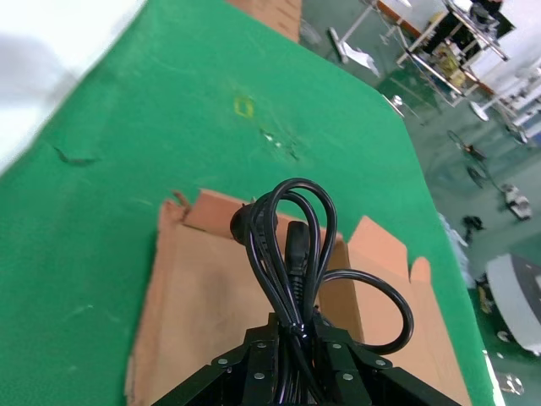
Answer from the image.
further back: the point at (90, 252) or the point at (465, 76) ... point at (465, 76)
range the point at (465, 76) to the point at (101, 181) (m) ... 4.96
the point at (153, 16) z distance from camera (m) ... 0.50
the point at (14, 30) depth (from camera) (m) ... 0.36
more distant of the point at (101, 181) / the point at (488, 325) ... point at (488, 325)
